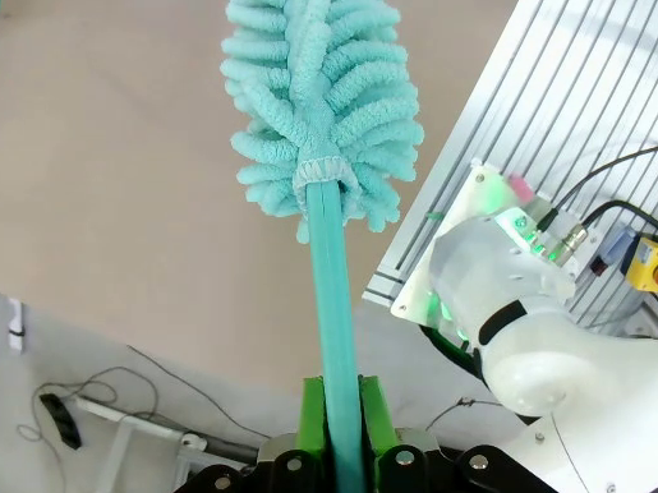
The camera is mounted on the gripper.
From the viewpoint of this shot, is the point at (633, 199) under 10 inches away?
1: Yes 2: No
2: No
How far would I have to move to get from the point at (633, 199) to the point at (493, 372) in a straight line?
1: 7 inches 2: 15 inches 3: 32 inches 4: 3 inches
2: 15 inches
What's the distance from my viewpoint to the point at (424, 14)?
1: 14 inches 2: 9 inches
1: 14 inches
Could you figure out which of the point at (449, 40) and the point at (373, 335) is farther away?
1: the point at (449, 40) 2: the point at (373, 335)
2: the point at (373, 335)
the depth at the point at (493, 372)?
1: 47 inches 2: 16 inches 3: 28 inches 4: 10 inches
2: 16 inches
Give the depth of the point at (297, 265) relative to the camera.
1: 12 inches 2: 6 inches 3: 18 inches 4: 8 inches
3: 18 inches
